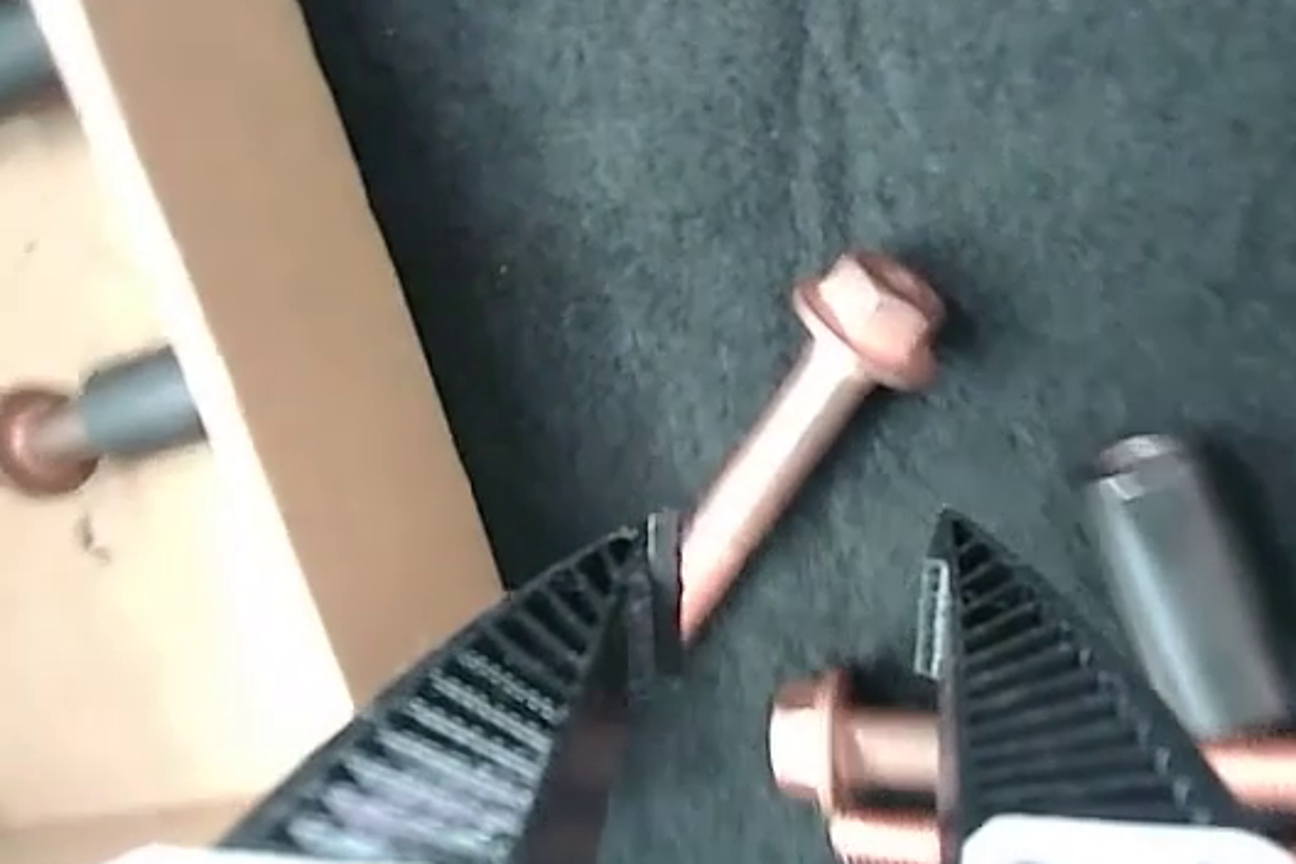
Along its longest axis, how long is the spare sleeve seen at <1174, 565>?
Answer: Around 4.0 cm.
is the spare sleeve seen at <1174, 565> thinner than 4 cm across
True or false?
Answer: True.
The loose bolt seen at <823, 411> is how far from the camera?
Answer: Around 15.0 cm.
